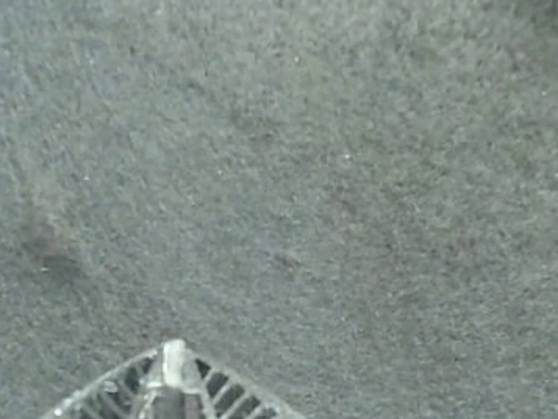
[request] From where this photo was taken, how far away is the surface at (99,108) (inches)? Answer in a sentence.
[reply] The surface at (99,108) is at a depth of 5.3 inches.
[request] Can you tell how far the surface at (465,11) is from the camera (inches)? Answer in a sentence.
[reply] The range from the camera to the surface at (465,11) is 5.7 inches.
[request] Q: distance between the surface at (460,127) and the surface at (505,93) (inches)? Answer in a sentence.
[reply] The surface at (460,127) and the surface at (505,93) are 0.4 inches apart.
